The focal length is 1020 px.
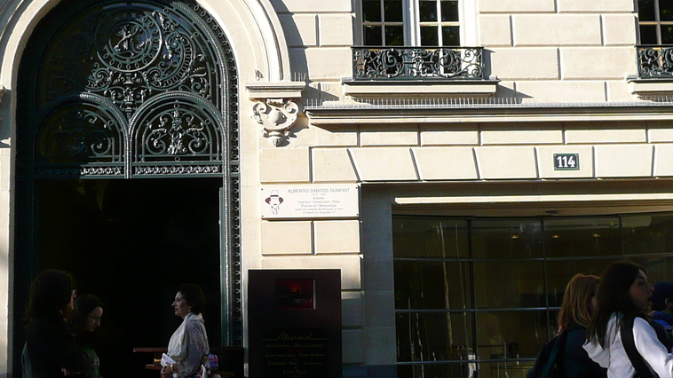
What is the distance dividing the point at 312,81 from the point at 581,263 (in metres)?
4.37

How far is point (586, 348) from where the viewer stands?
554 centimetres

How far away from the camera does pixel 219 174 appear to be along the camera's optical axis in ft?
41.8

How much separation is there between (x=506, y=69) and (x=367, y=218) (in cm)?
258

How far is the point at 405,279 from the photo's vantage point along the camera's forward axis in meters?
12.9

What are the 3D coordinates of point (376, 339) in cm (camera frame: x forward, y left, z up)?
(1236, -48, -182)

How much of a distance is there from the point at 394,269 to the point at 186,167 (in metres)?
2.91

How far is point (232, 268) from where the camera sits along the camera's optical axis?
12539mm

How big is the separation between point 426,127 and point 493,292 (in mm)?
2451

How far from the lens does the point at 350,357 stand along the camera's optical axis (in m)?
12.2

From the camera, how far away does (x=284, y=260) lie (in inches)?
481

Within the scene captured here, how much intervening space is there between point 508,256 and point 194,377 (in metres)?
5.92

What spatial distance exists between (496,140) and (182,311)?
5.28 m

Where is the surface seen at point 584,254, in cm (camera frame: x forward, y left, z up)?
(1371, -329, -87)

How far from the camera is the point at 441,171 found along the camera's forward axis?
12581mm

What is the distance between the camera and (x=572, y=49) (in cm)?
1296

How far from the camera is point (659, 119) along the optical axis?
1283cm

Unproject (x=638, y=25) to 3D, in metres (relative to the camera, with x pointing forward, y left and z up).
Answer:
(13.26, -3.88, 2.11)
